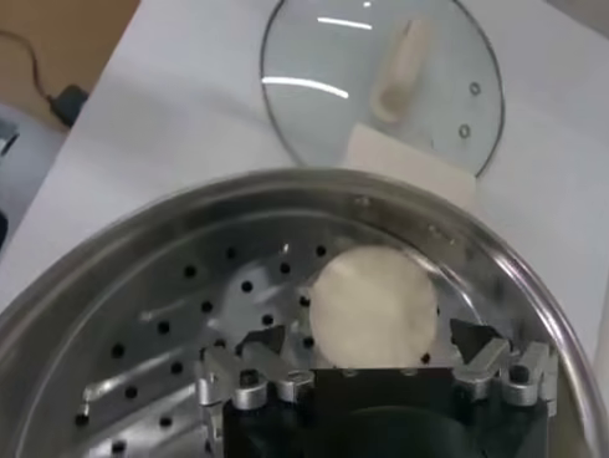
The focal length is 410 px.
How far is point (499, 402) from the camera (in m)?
0.145
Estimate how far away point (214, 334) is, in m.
0.227
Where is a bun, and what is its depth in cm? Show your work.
Pixel: (370, 305)
Edge pixels: (310, 306), (438, 306)
Span in the image = 438 − 310 = 128 px
True span ≈ 7.0 cm
Distance = focal length × true span / span in the image = 410 × 7.0 / 128 = 22.4 cm
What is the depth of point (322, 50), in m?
0.442
